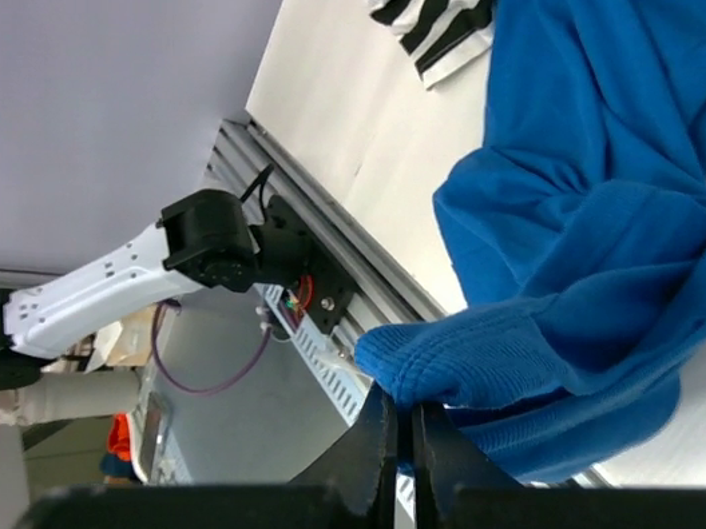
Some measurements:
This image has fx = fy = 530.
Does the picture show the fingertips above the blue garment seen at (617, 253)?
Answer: No.
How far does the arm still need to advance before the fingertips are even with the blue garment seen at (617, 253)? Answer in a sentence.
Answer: Moving straight along its axis, the tool tip reaches the level of the blue garment seen at (617, 253) after 11.7 cm.
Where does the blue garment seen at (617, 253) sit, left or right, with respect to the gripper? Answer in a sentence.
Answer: The blue garment seen at (617, 253) lies to the gripper's right.
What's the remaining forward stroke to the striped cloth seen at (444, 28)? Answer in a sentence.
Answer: The axial distance from the jaws to the striped cloth is 38.4 cm.
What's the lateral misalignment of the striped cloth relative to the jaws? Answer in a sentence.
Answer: The arm's lateral step to align the jaws with the striped cloth is 3.0 cm right.
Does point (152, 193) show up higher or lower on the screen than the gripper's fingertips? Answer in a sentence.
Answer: Point (152, 193) is higher in the picture.
